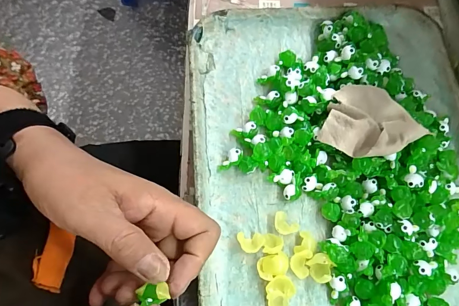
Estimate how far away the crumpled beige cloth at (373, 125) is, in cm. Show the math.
Opposite edges: (317, 132), (429, 132)
True size ≈ 10.0 cm
Size in pixels = 429 - 317 = 112 px
Focal length ≈ 330 px
Distance from the camera = focal length * true size / size in pixels = 330 * 10.0 / 112 = 29.5 cm
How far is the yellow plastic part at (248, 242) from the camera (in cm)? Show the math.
Opposite edges: (236, 239), (263, 239)
True size ≈ 2.3 cm
Size in pixels = 263 - 236 = 27 px
Distance from the camera = focal length * true size / size in pixels = 330 * 2.3 / 27 = 28.1 cm
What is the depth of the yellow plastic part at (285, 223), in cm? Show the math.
Opposite edges: (274, 226), (299, 226)
True size ≈ 2.2 cm
Size in pixels = 299 - 274 = 25 px
Distance from the camera = focal length * true size / size in pixels = 330 * 2.2 / 25 = 29.0 cm
